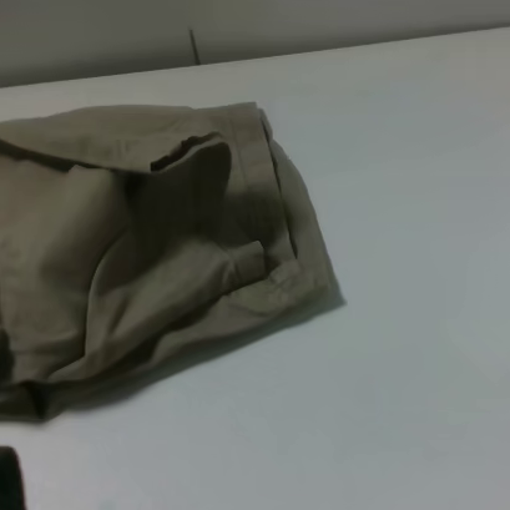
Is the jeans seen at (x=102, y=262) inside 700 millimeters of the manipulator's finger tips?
Yes.

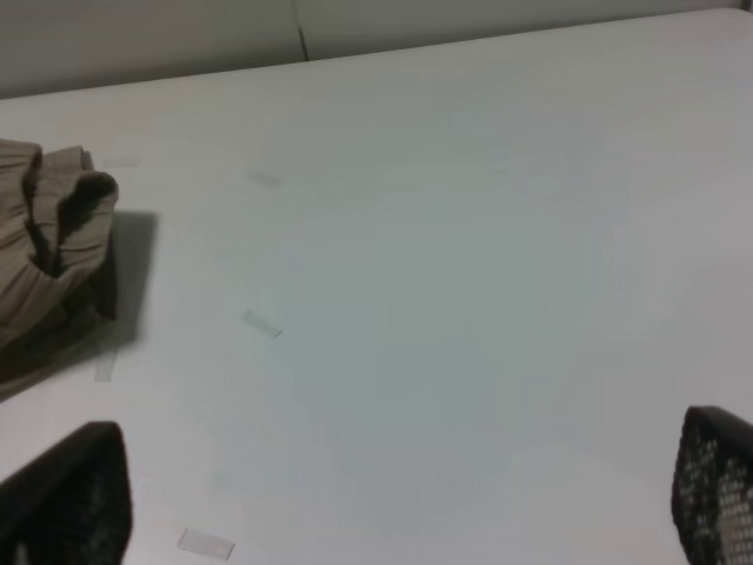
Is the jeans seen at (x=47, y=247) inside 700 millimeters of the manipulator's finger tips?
Yes.

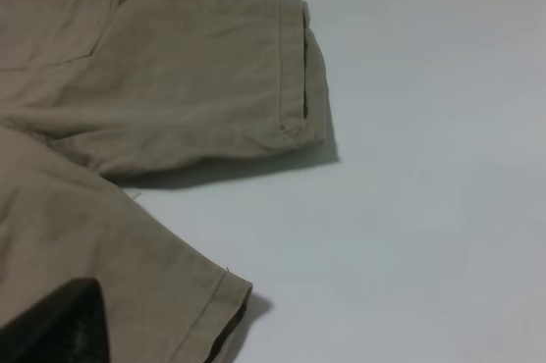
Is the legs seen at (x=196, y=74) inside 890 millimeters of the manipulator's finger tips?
Yes.

